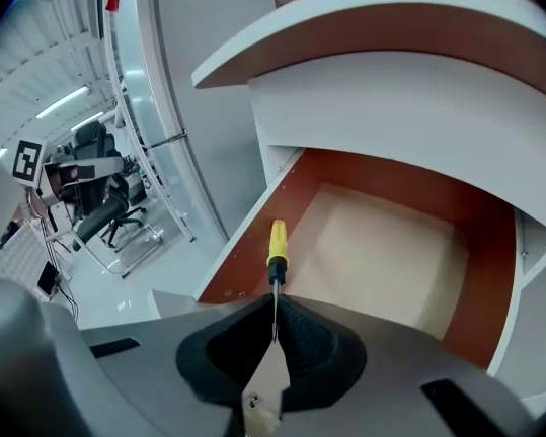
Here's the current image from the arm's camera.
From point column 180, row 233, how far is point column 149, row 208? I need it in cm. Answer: ~103.4 cm
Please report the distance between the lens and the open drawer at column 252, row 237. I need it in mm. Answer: ~195 mm
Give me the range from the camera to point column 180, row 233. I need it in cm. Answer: ~114.3 cm
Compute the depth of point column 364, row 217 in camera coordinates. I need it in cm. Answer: ~22.3 cm
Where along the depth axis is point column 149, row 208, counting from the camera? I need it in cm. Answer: ~168.2 cm
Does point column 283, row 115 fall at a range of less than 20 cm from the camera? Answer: yep
